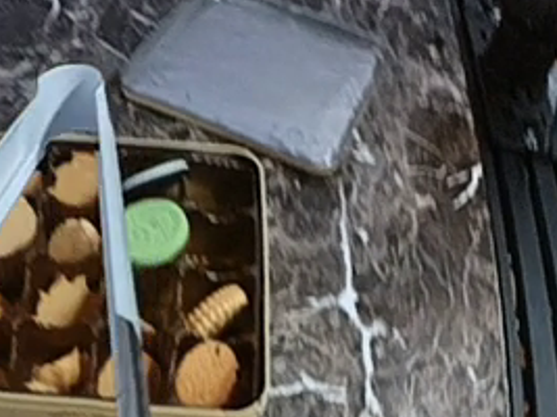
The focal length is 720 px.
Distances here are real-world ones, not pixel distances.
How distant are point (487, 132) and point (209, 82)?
0.237m

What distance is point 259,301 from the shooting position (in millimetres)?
383

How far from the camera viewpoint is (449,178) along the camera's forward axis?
21.83 inches

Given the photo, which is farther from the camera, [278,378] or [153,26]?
[153,26]

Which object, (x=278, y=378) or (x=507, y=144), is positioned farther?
(x=507, y=144)

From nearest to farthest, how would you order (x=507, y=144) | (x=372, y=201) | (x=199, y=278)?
(x=199, y=278)
(x=372, y=201)
(x=507, y=144)

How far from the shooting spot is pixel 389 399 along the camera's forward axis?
1.382ft

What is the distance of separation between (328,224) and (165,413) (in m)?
0.210

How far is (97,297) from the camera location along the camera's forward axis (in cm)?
38.3

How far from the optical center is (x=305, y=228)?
49.4 cm

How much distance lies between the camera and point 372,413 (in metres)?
0.413

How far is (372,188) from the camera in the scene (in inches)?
20.91

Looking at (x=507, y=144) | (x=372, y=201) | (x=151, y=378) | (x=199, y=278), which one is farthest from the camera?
(x=507, y=144)

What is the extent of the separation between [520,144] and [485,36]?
0.508ft

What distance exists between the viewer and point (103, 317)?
0.364 metres

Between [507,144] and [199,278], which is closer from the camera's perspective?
[199,278]

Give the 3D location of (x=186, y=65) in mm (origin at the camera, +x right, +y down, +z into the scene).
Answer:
(-73, -119, 583)

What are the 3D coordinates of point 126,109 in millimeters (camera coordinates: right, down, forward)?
(-115, -77, 540)

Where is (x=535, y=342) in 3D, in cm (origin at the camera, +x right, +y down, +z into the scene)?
(17.9, 8.6, 46.8)

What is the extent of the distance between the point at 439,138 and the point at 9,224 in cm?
35.0

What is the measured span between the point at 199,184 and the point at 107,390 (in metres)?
0.148

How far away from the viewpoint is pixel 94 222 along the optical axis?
0.412 meters

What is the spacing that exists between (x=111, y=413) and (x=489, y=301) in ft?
0.908
